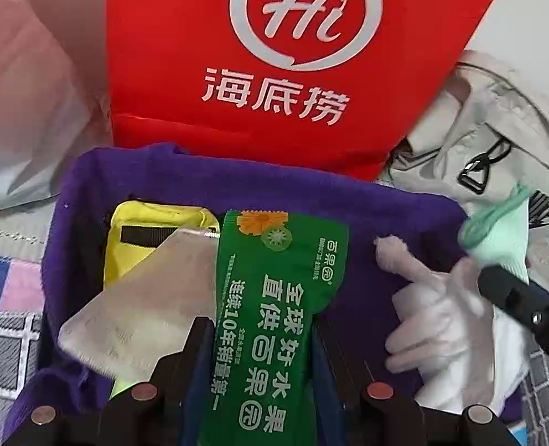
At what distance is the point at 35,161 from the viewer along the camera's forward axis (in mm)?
185

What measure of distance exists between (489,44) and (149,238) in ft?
1.318

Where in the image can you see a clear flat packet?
(139, 311)

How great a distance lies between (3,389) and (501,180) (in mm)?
433

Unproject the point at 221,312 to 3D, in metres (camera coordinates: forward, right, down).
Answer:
(0.117, -0.019, 0.032)

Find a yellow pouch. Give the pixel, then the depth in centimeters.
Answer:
(155,227), 20.3 centimeters

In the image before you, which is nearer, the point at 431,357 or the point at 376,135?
the point at 431,357

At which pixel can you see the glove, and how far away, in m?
[443,327], 0.191 m

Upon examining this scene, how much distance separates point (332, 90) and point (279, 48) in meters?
0.047

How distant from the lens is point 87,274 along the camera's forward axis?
174 millimetres

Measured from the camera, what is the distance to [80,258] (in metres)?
0.174

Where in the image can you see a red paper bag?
(293, 11)

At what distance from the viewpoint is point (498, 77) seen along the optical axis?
0.730 feet

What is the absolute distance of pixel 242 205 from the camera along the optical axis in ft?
0.831

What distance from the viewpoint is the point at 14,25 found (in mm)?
123

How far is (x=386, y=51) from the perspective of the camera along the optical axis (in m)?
0.186

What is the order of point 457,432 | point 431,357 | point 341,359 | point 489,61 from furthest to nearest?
point 489,61, point 431,357, point 341,359, point 457,432

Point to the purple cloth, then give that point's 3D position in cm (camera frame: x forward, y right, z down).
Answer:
[210, 183], at (23.7, -4.5, -2.8)

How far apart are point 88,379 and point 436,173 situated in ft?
1.051

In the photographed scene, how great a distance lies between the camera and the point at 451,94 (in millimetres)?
259

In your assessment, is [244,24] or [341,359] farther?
[244,24]

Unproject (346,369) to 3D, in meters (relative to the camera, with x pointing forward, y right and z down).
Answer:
(0.086, 0.020, 0.040)
